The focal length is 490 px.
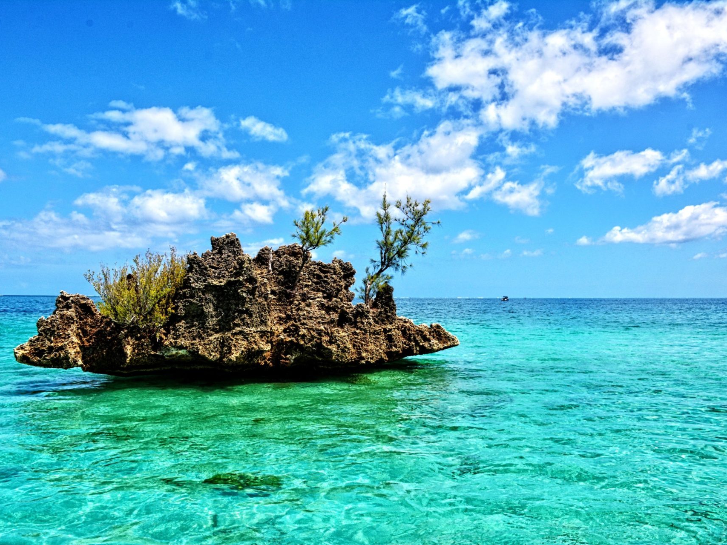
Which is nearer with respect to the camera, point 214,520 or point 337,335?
point 214,520

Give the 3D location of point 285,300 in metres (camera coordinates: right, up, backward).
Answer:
(-2.31, -0.84, -14.38)

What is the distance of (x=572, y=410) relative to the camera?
35.2 feet

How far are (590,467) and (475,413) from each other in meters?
3.25

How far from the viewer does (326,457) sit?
7.18 metres

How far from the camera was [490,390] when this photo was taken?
13.0 meters

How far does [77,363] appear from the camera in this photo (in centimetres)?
1217

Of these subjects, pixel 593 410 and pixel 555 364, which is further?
pixel 555 364

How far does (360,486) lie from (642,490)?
11.8ft

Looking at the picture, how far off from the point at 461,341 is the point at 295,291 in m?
16.6

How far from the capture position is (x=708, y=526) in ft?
17.8

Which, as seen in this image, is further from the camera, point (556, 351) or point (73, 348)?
point (556, 351)

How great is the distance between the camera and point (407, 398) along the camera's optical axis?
11616 mm

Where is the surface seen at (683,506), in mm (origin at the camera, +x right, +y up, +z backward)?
(3818, -2801, -5881)

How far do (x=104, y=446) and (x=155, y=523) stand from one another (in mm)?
3080

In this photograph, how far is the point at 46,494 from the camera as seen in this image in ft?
19.2

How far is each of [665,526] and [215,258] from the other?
11.0 metres

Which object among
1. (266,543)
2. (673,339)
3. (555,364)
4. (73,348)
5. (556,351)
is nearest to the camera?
(266,543)

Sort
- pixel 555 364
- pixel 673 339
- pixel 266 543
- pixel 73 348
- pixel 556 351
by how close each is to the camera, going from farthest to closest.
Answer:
1. pixel 673 339
2. pixel 556 351
3. pixel 555 364
4. pixel 73 348
5. pixel 266 543

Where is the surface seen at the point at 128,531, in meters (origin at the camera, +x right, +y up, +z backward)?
(-2.45, -2.70, -5.01)

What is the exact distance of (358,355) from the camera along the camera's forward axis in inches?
576

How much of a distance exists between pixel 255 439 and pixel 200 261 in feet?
20.5

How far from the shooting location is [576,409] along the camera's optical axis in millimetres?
10834
